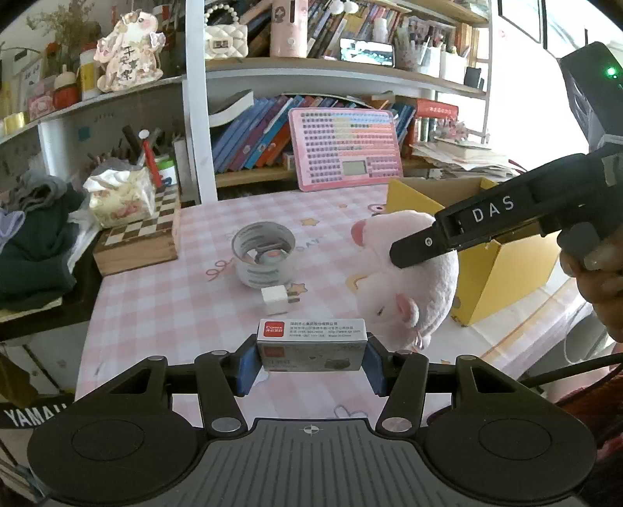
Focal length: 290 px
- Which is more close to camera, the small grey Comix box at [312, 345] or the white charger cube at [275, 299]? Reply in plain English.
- Checking the small grey Comix box at [312, 345] against the white charger cube at [275, 299], the one with less depth is the small grey Comix box.
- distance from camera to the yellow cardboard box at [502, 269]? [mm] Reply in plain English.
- The distance from the camera to the yellow cardboard box at [502, 269] is 285 millimetres.
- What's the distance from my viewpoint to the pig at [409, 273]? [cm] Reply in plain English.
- Along the camera's viewing axis, the pig at [409, 273] is 18.1 centimetres out.
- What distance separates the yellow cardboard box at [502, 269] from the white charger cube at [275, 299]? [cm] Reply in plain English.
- A string stretched from the yellow cardboard box at [502, 269] to the white charger cube at [275, 299] would measure 26.8 centimetres.
